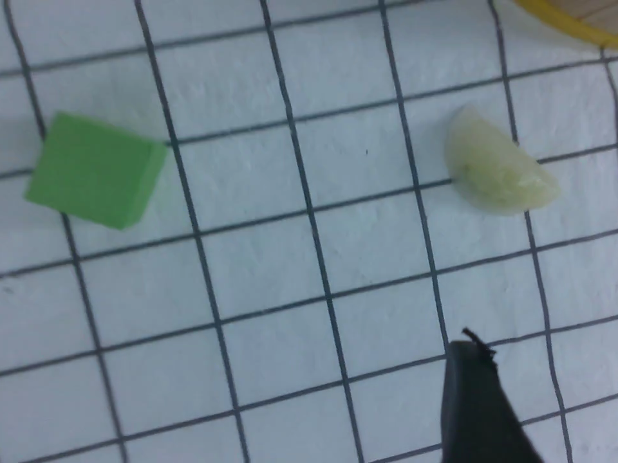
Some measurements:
Prompt: What distance separates the pale green dumpling at (494,170) from the camera, in centimetres?
Response: 26.0

Prompt: Where along the depth axis is pixel (602,367), counting from the camera, in centimetres?
Response: 27.7

Prompt: Find the real distance, not the image one, between pixel (292,205) and the pale green dumpling at (494,170). I need it in centimetres.
Response: 9.3

Prompt: Estimate the camera's range to pixel (237,264). I need it in centimetres.
Response: 25.8

Prompt: Estimate how far from the lens pixel (228,319) is. I need it in centimetres.
Response: 25.9

